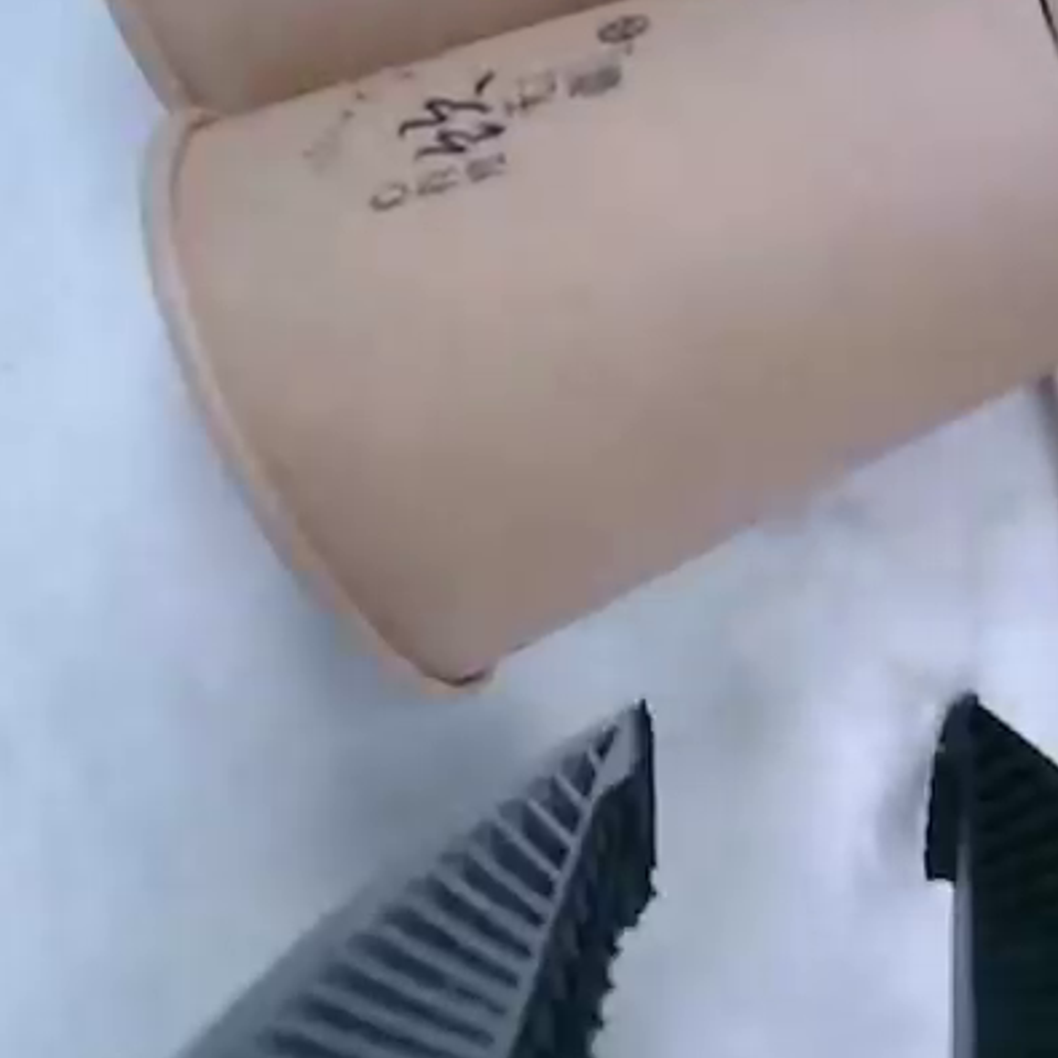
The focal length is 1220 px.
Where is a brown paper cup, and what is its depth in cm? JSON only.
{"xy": [534, 306], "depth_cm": 10.5}
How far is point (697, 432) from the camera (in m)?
0.111
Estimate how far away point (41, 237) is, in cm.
18.4
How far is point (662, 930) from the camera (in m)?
0.150
